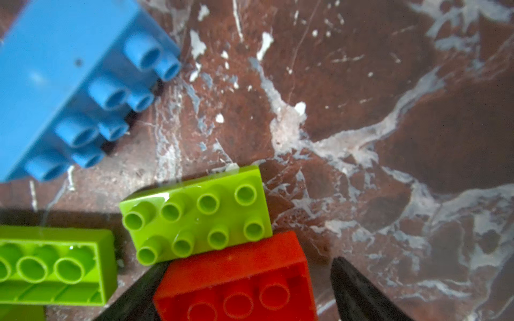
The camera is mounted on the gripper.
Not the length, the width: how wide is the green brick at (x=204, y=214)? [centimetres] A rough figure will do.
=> About 3 cm.
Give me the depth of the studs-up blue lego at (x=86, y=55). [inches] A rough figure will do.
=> Looks like 2 in.
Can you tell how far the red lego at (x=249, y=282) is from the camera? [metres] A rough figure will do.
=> Roughly 0.08 m from the viewpoint.
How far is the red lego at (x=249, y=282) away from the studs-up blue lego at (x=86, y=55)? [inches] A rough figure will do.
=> Looks like 4 in.
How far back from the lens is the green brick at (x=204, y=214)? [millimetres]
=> 80 mm, roughly.
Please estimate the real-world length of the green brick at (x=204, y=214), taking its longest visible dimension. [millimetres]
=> It comes to about 60 mm.
